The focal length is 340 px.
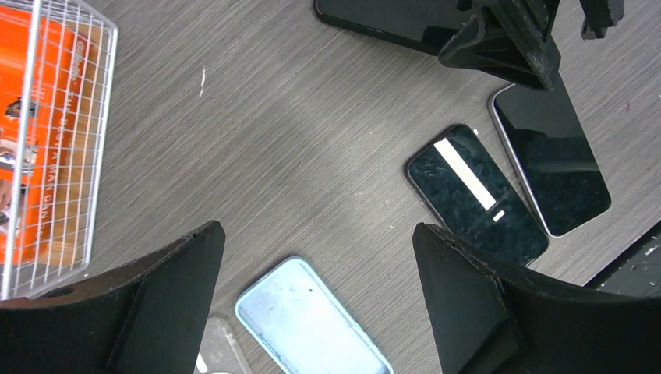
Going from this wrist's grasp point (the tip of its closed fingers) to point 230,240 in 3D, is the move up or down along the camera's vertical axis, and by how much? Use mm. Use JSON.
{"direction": "down", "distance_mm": 27}

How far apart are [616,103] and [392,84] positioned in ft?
0.711

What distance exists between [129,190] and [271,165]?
12.1cm

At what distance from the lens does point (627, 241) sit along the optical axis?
0.328 m

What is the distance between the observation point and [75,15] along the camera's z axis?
9.27 inches

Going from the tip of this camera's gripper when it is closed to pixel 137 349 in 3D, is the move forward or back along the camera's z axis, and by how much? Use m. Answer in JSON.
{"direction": "back", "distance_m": 0.071}

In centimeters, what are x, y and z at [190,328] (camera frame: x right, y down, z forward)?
(-4.6, 4.6, 11.0)

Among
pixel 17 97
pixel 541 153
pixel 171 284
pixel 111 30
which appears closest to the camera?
pixel 171 284

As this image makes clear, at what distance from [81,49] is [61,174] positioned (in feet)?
0.309

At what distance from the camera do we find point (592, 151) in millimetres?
316

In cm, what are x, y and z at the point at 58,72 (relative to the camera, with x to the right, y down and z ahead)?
(-18.2, -7.7, 22.3)

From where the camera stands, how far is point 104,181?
0.278m

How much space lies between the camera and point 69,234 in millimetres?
255

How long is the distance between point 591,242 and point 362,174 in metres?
0.237

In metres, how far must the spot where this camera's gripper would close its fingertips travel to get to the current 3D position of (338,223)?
0.151

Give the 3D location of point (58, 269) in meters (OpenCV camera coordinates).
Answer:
(-0.226, 0.068, 0.278)

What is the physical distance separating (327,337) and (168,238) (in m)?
0.166

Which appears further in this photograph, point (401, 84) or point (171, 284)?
point (401, 84)

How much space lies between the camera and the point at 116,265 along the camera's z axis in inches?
11.24

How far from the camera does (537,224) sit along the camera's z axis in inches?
12.14

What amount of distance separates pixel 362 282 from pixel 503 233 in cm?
13.7

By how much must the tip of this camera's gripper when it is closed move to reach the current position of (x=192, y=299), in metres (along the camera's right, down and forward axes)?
(-0.042, 0.019, -0.038)

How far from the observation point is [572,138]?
304mm

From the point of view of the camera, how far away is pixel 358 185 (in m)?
0.298

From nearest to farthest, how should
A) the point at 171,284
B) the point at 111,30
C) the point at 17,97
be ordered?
the point at 171,284 → the point at 17,97 → the point at 111,30

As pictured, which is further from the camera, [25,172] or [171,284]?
[25,172]

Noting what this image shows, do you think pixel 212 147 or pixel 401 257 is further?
pixel 401 257
